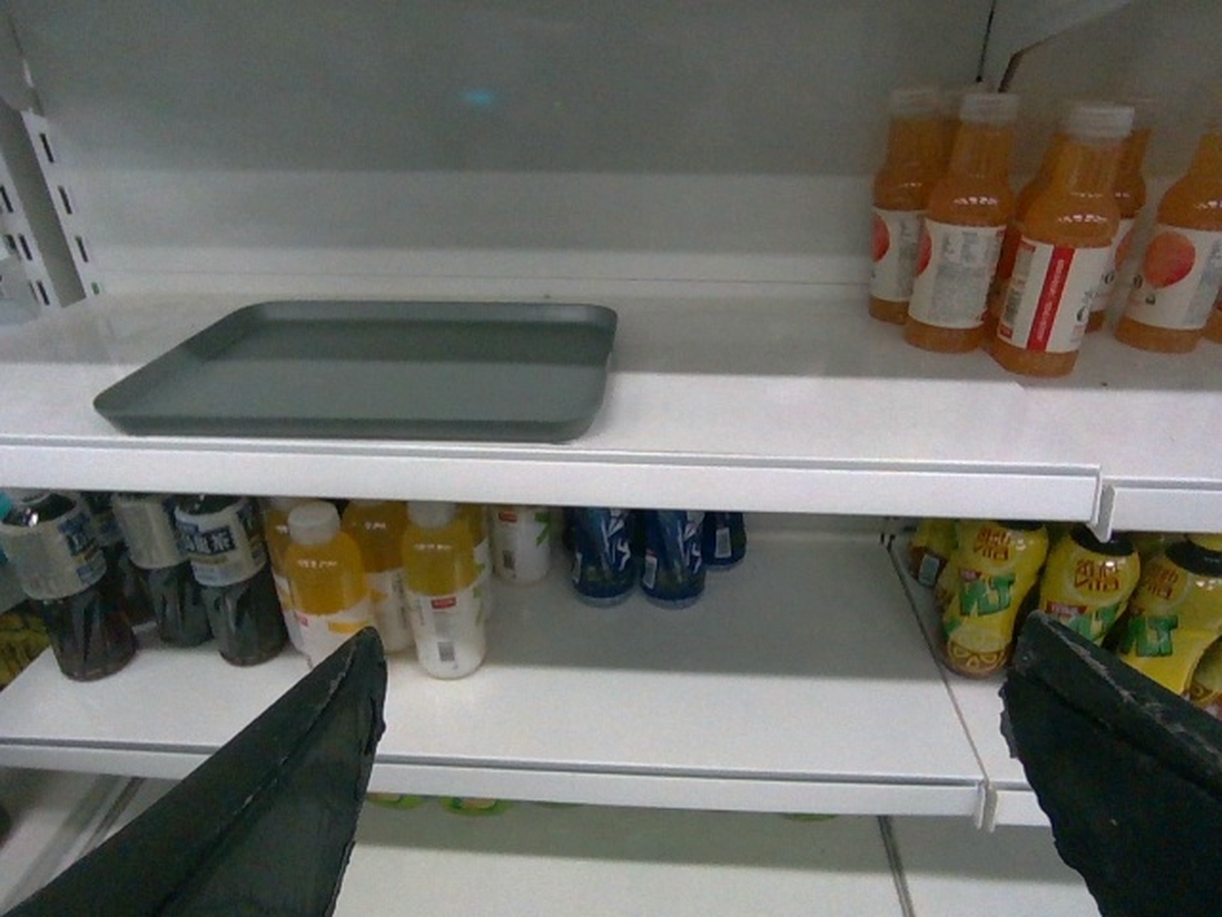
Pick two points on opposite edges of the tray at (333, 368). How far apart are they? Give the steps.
Real size ≈ 34.5 cm
Edge pixels: (146, 366), (604, 373)
Size in pixels = √((604 − 146)² + (373 − 366)²) = 458 px
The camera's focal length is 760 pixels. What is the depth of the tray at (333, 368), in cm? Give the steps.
Distance from the camera = focal length × real size ÷ size in pixels = 760 × 34.5 ÷ 458 = 57.2 cm
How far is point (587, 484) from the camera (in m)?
0.480
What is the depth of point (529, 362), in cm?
60.7
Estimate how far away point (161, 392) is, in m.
0.556
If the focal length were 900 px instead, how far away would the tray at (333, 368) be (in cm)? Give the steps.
Distance from the camera = focal length × real size ÷ size in pixels = 900 × 34.5 ÷ 458 = 67.8 cm
